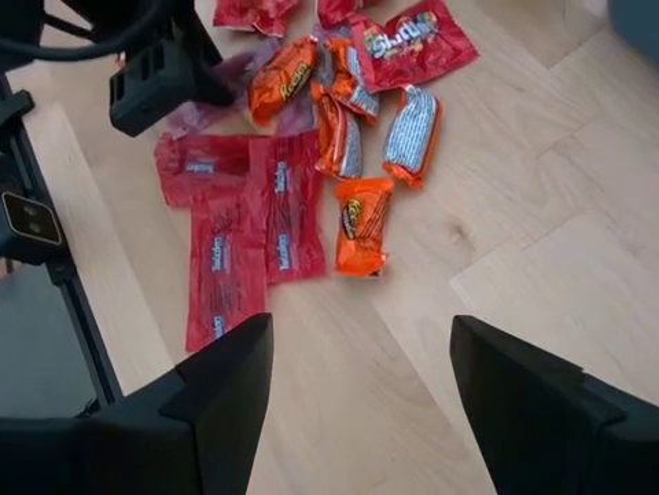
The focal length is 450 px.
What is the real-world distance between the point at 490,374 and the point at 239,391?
0.047 meters

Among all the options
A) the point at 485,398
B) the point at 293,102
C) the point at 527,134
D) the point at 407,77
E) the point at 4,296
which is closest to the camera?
the point at 485,398

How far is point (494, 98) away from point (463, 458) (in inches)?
9.03

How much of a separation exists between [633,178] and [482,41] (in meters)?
0.138

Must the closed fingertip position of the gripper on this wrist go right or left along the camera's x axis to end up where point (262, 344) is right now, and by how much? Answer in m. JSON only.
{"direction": "left", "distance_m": 0.022}

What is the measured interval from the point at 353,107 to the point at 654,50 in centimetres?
18.4

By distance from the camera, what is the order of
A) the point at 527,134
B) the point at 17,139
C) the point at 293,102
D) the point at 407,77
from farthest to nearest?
the point at 17,139
the point at 293,102
the point at 407,77
the point at 527,134

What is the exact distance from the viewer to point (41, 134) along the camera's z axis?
41.3 centimetres

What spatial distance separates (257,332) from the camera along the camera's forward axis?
90 mm

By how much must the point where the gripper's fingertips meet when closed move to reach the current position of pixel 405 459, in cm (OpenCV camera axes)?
(3.5, 10.4, 14.7)

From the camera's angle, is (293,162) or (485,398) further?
(293,162)

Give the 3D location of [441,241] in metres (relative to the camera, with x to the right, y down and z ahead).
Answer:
(0.072, -0.004, 0.286)

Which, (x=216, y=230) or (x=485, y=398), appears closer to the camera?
(x=485, y=398)

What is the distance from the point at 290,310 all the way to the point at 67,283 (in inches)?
7.70

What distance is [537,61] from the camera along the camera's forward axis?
0.995 feet

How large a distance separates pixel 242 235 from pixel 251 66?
142mm

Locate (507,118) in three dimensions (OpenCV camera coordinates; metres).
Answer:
(0.118, -0.085, 0.297)

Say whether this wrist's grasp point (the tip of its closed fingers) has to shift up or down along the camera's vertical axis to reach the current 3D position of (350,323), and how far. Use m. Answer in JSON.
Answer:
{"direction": "down", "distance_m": 0.030}

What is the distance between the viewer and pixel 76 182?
1.262 feet

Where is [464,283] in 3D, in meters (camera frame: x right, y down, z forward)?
(0.083, 0.022, 0.275)

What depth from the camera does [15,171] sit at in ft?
1.331

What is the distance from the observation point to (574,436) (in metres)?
0.063

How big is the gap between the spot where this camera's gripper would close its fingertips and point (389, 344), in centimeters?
17.4

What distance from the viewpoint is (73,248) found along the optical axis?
1.198 ft

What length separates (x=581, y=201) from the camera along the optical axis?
0.270 metres

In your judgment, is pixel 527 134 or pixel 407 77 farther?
pixel 407 77

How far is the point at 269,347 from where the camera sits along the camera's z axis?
3.85 inches
